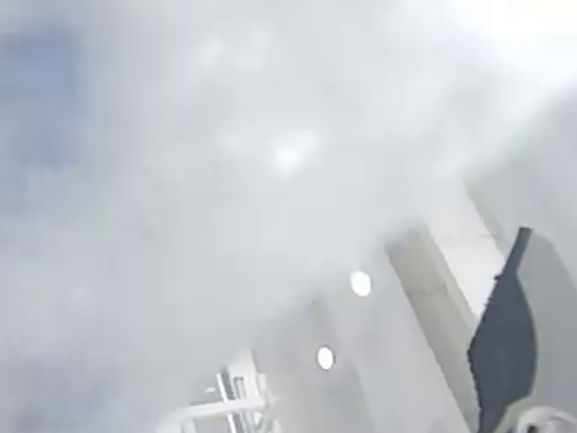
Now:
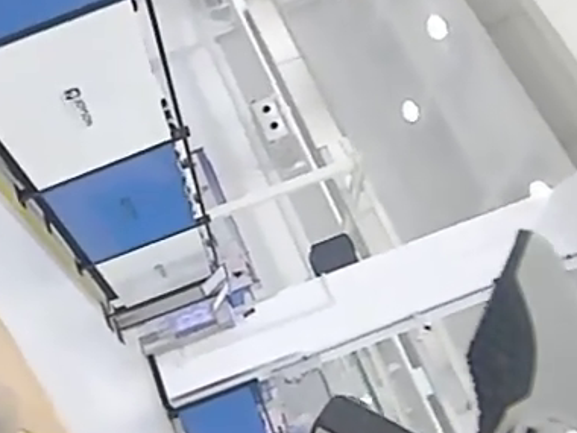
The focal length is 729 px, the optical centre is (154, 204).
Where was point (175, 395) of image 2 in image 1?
out of view
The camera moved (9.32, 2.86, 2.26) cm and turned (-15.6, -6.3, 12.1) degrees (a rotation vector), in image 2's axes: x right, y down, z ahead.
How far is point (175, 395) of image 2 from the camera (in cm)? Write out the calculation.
In image 1: out of view, so can't triangulate
Depth ~ 611.4 cm
